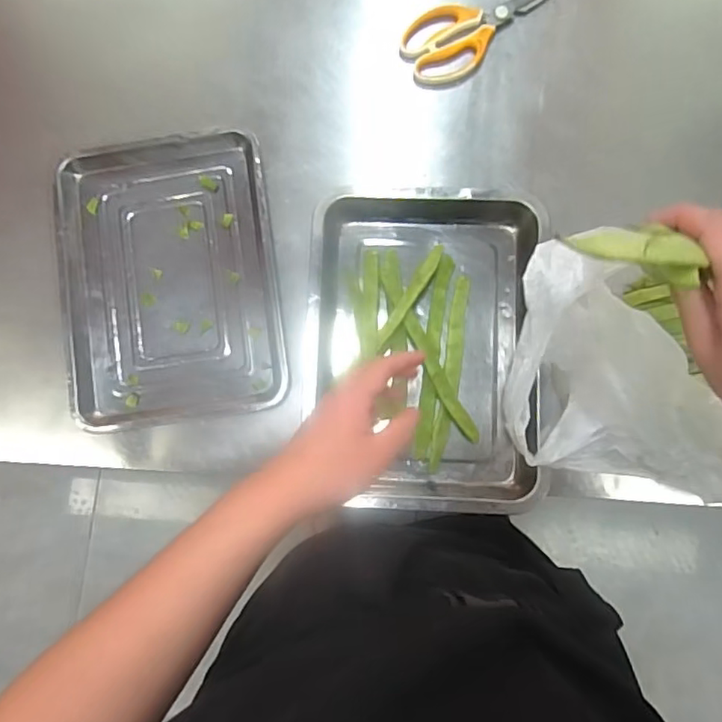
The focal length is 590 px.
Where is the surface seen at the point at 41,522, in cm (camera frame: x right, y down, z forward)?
(-81.6, 41.1, 150.2)

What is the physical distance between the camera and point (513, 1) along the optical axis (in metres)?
0.726

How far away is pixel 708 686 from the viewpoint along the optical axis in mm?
1374

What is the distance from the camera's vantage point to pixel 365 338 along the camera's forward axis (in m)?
0.670

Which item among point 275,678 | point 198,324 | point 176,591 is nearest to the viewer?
point 275,678

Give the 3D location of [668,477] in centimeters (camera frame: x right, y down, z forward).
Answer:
(29.5, 11.1, 56.4)

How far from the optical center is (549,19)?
28.70 inches

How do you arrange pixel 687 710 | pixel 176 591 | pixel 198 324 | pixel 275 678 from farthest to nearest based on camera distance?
pixel 687 710
pixel 198 324
pixel 176 591
pixel 275 678

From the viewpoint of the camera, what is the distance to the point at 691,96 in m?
0.713

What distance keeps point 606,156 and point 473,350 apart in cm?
29.2

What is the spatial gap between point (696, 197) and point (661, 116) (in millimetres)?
112

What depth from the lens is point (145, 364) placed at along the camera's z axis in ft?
2.296

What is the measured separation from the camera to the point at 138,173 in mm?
725

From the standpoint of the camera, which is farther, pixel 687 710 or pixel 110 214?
pixel 687 710

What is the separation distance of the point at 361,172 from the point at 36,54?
446 millimetres

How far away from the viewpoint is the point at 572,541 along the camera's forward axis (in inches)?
55.61

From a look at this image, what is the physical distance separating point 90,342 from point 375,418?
42.2 cm

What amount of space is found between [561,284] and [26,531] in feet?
4.888

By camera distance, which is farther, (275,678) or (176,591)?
(176,591)

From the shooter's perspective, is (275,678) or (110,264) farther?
(110,264)

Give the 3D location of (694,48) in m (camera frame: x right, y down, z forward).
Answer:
(0.407, -0.381, 0.718)

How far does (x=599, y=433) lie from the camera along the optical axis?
1.983 ft

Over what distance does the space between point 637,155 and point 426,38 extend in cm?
29.5
